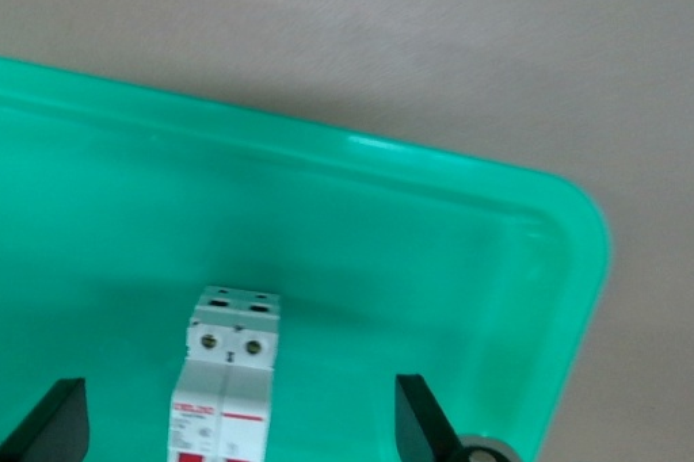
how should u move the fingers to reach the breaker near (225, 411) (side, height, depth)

0.7 cm left, 2.0 cm down, 2.0 cm forward

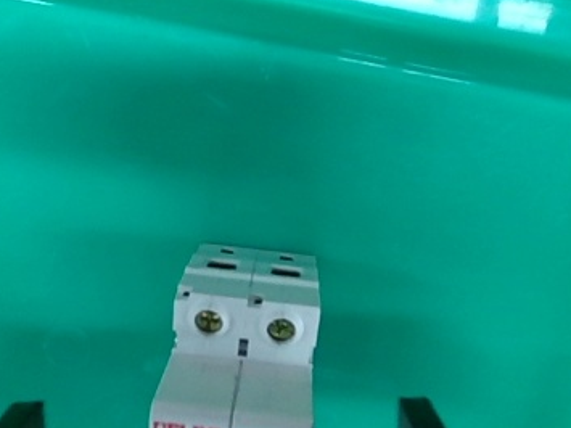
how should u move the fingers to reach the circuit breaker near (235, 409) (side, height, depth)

0.5 cm right, 1.6 cm up, 3.0 cm back

